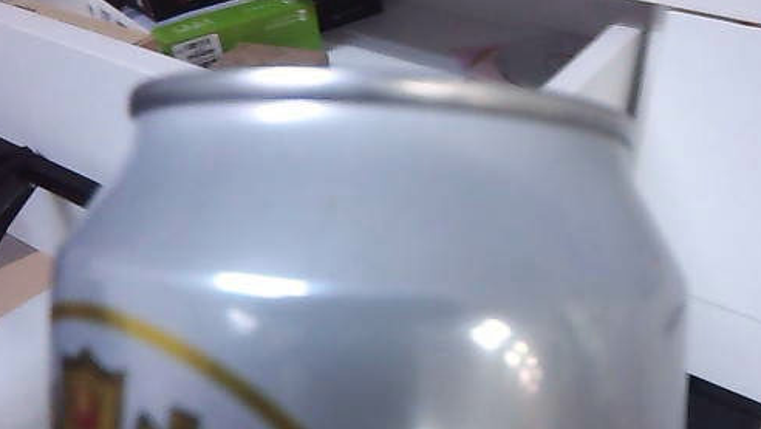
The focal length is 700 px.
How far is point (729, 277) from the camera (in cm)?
45.8
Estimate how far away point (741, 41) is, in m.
0.38
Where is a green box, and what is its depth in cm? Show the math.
Location: (279, 19)
Edge pixels: (156, 41), (315, 18)
Size in pixels = sqrt((315 - 156)^2 + (41 - 18)^2) = 161 px
True size ≈ 12.3 cm
Depth = focal length * true size / size in pixels = 700 * 12.3 / 161 = 53.5 cm
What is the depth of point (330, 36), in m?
0.58
